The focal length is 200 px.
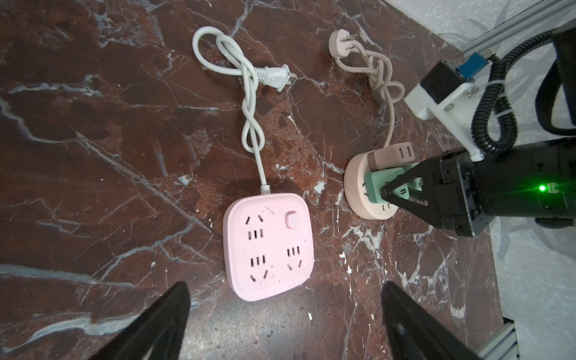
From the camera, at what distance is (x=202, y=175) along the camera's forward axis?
219 millimetres

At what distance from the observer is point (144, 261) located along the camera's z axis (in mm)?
187

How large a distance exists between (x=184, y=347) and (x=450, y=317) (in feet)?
1.62

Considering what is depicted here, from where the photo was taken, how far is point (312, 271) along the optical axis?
0.886 feet

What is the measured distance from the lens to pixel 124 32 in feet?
0.66

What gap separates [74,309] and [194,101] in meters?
0.20

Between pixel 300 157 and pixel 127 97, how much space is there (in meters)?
0.20

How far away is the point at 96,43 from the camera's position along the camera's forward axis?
0.619 feet

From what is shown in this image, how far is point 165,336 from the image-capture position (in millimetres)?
78

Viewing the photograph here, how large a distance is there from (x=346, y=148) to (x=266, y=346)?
0.27 metres

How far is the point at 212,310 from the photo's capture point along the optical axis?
0.21 meters

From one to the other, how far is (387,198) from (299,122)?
14.9 centimetres

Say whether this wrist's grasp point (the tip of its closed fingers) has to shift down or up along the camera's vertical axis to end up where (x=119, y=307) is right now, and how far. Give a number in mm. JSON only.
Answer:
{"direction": "down", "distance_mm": 53}

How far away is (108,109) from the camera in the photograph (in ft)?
0.61

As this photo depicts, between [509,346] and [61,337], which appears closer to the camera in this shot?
[61,337]

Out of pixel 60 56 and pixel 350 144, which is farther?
pixel 350 144

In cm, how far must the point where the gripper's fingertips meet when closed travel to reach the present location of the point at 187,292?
4.5

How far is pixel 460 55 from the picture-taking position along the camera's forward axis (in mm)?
586

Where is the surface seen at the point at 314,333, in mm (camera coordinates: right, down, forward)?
(35, 186, 260)

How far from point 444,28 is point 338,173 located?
1.858 ft

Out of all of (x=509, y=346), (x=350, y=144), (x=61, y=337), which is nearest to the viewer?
(x=61, y=337)

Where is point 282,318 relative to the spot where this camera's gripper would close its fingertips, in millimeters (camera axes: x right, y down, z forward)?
(-5, 105, 149)

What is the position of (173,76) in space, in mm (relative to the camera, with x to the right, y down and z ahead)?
(-121, -104, 217)

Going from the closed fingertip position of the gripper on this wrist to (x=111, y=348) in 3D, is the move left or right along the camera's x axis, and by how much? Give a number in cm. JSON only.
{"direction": "left", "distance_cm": 5.1}

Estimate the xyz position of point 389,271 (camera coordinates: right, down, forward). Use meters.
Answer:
(0.173, 0.145, 0.340)

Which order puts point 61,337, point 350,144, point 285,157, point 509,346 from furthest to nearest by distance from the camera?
point 509,346
point 350,144
point 285,157
point 61,337

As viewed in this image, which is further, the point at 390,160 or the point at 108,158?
the point at 390,160
